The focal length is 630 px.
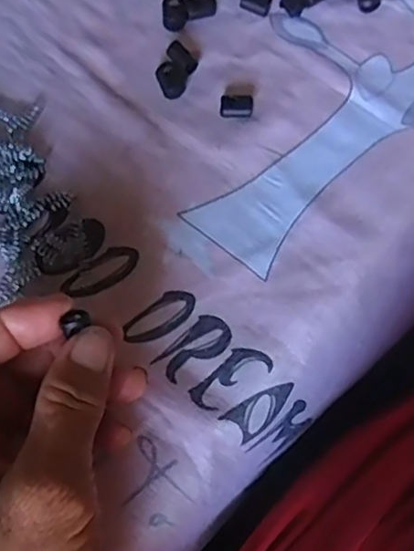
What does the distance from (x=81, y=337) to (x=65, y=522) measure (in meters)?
0.065

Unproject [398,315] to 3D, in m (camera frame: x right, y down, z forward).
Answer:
(0.091, 0.020, 0.310)

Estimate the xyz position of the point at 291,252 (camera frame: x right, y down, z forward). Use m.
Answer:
(0.037, -0.009, 0.290)

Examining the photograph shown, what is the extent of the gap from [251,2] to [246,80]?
4.3cm

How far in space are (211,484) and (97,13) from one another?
23.5 centimetres

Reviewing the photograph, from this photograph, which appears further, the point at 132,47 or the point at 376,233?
the point at 132,47

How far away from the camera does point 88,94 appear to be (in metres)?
0.313

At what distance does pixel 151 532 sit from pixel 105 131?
18.3 cm

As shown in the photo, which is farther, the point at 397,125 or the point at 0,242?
the point at 397,125

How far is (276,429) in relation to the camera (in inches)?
10.73

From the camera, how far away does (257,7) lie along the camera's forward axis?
1.097ft

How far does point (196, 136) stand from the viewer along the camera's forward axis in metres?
0.308

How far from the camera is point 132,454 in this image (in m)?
0.250

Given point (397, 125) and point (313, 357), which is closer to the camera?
point (313, 357)

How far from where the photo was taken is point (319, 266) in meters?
0.287

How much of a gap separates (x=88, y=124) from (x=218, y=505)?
18.6 cm

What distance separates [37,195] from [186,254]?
0.240ft

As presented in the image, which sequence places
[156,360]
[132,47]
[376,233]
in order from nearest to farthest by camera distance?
[156,360] < [376,233] < [132,47]

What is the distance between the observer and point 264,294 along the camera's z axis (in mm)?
280

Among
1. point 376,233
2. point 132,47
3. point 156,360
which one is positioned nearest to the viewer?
point 156,360

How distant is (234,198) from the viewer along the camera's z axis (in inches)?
11.71

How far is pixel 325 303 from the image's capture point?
0.280 metres

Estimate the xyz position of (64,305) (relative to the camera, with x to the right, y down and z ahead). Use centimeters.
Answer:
(-5.1, 1.1, 22.2)
